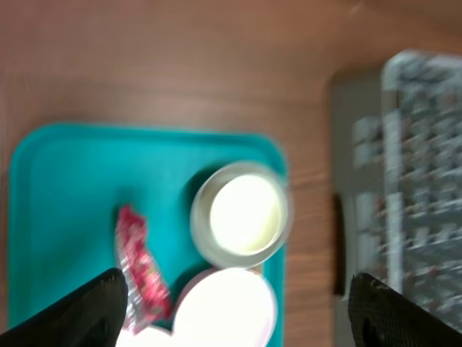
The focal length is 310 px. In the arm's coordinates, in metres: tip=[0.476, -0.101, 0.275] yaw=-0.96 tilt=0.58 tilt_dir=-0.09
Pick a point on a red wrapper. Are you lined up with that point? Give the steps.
Red wrapper: pixel (149, 307)
Going straight down, the gripper lands at: (143, 197)
Offset right in the picture ~ 0.005 m
Offset up in the picture ~ -0.117 m
Picture right, in the arm's axes = (cos(yaw), sin(yaw)) = (cos(-0.96), sin(-0.96)) = (0.574, -0.819)
Picture up, in the arm's axes = (-sin(yaw), cos(yaw)) = (0.819, 0.574)
Move = offset right * picture right + offset up * picture up = 0.005 * (0.574, -0.819) + (-0.117) * (0.819, 0.574) = (-0.093, -0.071) m
New position = tip + move = (0.476, -0.101) + (-0.093, -0.071) = (0.383, -0.172) m
Distance to move = sqrt((-0.093)**2 + (-0.071)**2) = 0.117 m
Lined up (within 0.02 m)? 0.117 >= 0.02, so no
